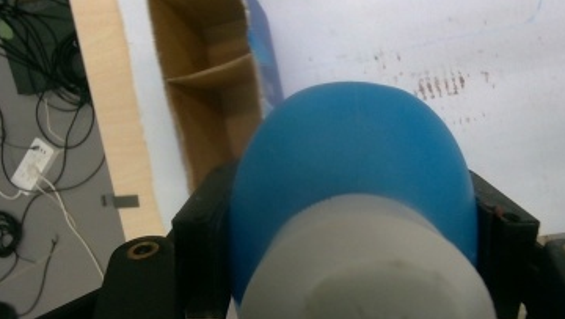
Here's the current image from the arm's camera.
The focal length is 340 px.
Input: Sliding the power strip straight sideways out of the frame, which way is the longer trip, right or left?
Output: Right
Input: Which thirds line would the power strip have to cross the centre of the frame to reach: right or left?
Output: Right
